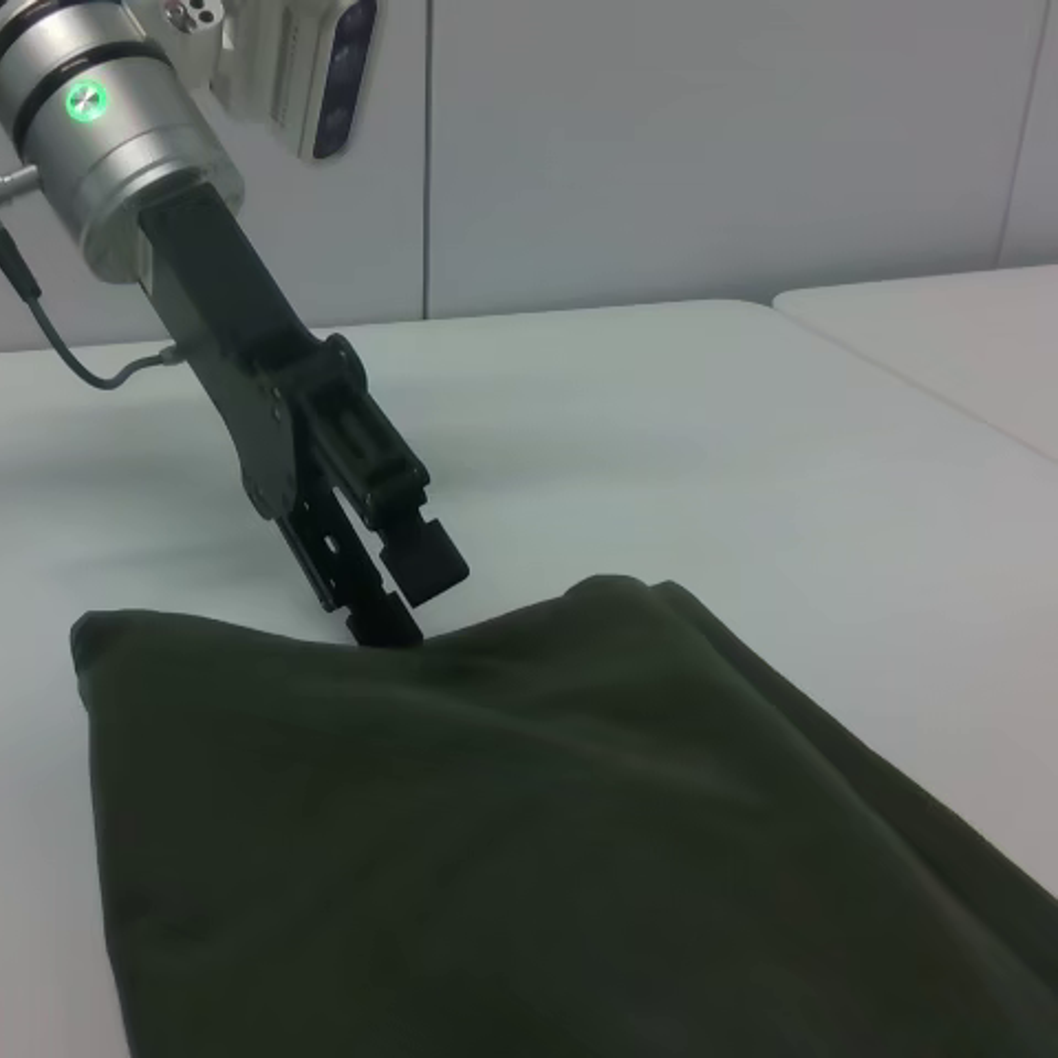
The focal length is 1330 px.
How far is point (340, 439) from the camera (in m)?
0.40
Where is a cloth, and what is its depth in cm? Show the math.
Position in the image: (552, 832)
Endpoints: (98, 818), (957, 818)
Size in pixels = 957 - 98 = 859 px
True size ~ 22.7 cm
Distance from the camera = focal length * true size / size in pixels = 1330 * 22.7 / 859 = 35.1 cm
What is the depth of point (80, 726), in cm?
40.9
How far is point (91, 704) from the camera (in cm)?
40.8
